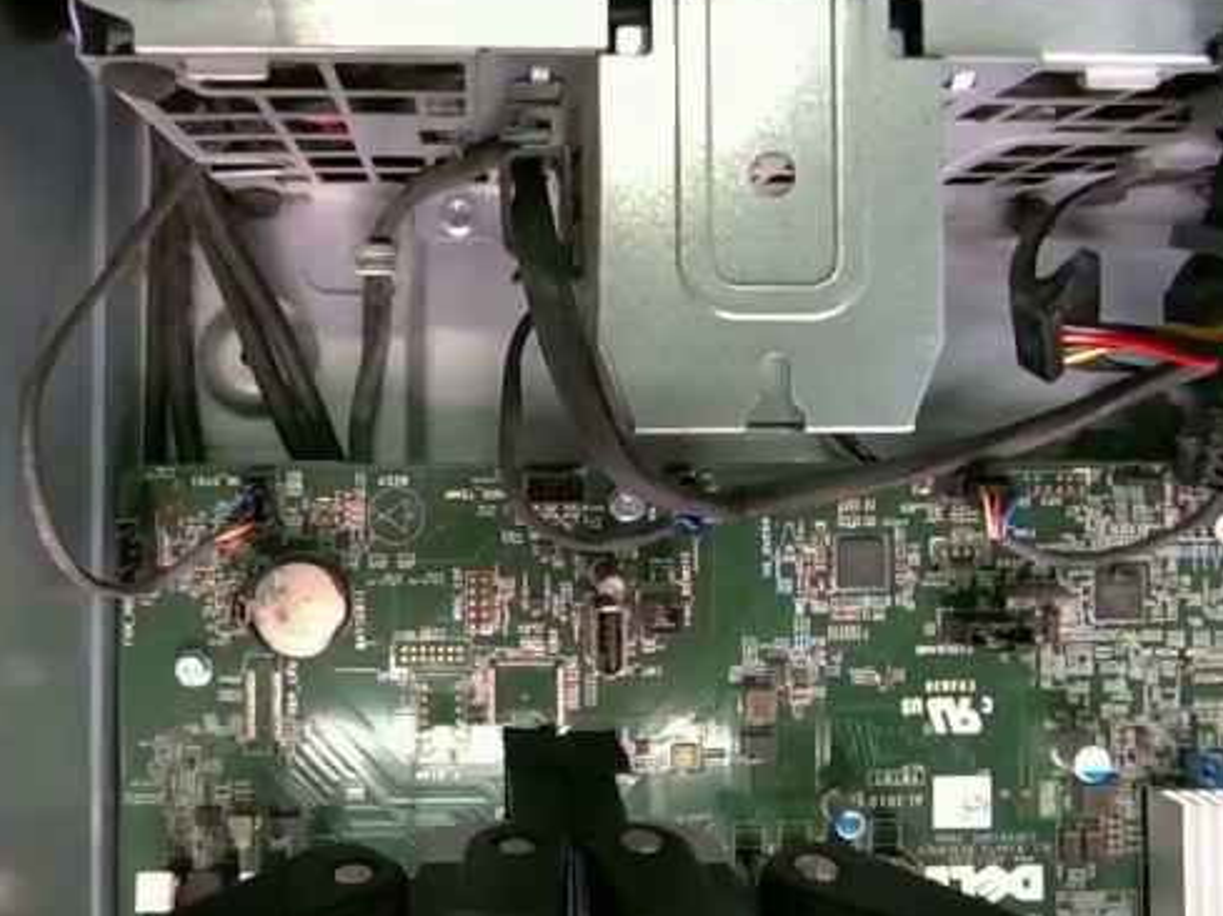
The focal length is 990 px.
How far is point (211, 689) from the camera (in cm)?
21.4
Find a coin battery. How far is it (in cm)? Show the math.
Pixel: (291, 609)
Endpoints: (248, 608), (348, 608)
Size in pixels = 348 - 248 = 100 px
True size ~ 2.1 cm
Distance from the camera = focal length * true size / size in pixels = 990 * 2.1 / 100 = 20.8 cm
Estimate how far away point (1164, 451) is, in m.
0.227
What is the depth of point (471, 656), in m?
0.215
